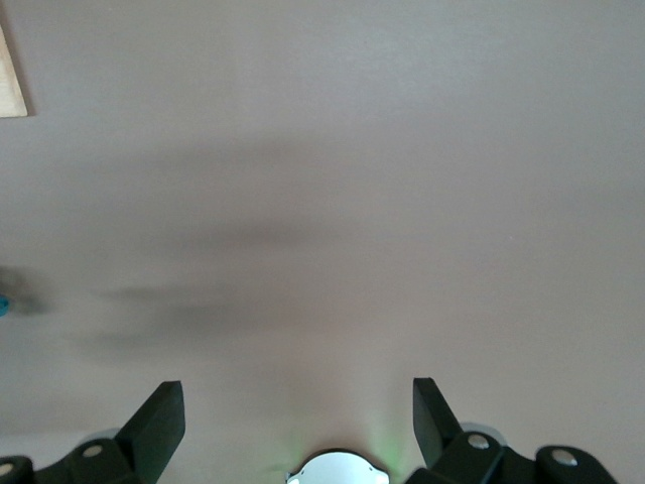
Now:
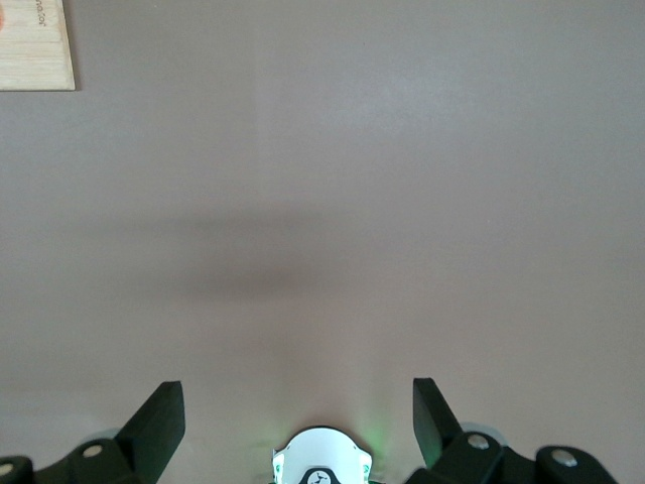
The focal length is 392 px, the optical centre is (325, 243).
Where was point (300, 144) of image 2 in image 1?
[295, 164]
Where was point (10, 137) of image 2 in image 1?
out of view
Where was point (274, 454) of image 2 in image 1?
[288, 477]
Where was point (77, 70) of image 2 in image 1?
[26, 91]
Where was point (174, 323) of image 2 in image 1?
[172, 358]
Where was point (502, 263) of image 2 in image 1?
[524, 279]
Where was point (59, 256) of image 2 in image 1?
[39, 298]
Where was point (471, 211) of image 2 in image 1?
[490, 226]
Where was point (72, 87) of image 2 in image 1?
[23, 113]
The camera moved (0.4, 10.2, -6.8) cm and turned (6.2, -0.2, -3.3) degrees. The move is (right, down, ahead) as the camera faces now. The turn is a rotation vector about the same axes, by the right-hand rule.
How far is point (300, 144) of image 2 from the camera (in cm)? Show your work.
Match in image 1: (295, 164)
Lens distortion: small
With the camera's turn undone = (295, 164) rotated by (-6.2, 0.2, 3.3) degrees = (300, 206)
Disparity in y = 206 - 144 = 62 px
Pixels from centre = 206 - 243 = -37 px
Depth = (focal length · move down - pixels from centre · move ahead) / disparity = (392 · 10.2 - (-37) · (-6.8)) / 62 = (3998.4 - 251.6) / 62 = 3746.8 / 62 = 60.4 cm
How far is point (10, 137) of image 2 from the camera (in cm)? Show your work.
Match in image 1: out of view, so can't triangulate
Depth by eye ≈ 61.4 cm
